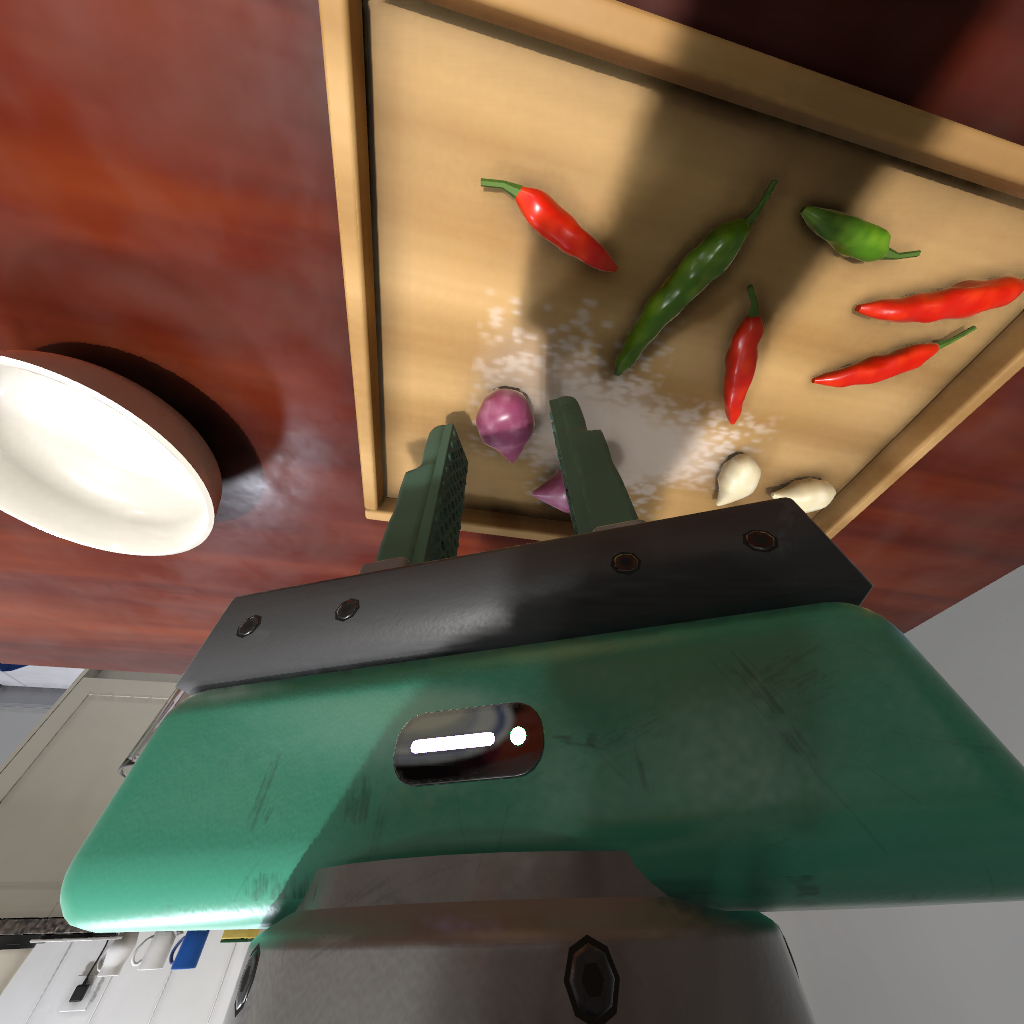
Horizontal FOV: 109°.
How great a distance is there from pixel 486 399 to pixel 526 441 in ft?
0.080

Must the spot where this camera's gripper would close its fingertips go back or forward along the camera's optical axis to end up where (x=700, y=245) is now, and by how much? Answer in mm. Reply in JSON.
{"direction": "back", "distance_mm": 26}

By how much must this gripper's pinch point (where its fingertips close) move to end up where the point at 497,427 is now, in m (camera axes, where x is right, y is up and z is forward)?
(-0.004, 0.002, 0.000)

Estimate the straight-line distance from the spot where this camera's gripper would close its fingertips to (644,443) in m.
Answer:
0.074

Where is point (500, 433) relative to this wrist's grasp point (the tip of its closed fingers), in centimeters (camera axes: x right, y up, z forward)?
(-0.2, 0.0, 0.2)

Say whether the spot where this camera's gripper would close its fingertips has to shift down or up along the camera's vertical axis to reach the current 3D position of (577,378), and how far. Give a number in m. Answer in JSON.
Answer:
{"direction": "up", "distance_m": 0.025}

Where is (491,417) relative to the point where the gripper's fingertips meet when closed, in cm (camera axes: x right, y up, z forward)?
(-0.6, 0.6, -0.2)

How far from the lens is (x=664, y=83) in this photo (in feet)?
0.335

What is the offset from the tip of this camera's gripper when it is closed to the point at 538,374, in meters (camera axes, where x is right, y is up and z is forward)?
(0.014, 0.026, 0.006)

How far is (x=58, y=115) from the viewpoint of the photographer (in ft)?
0.354

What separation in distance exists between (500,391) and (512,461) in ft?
0.111

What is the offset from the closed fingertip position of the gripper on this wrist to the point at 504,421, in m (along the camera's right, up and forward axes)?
(-0.001, 0.004, -0.002)

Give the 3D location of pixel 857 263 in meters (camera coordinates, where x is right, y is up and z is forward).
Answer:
(0.125, 0.090, 0.131)

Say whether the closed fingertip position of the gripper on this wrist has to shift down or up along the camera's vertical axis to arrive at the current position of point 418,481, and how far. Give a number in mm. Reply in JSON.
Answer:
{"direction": "down", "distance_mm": 23}

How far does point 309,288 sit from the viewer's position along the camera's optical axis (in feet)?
0.454

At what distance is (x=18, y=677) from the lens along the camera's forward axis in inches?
76.25

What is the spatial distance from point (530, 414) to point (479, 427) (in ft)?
0.073

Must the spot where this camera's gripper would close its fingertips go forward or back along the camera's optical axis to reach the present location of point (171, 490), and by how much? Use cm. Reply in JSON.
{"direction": "forward", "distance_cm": 3.9}

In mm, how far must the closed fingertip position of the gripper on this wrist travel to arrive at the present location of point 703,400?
93

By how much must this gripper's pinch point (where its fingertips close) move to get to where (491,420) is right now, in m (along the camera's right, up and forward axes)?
(-0.006, 0.005, -0.001)
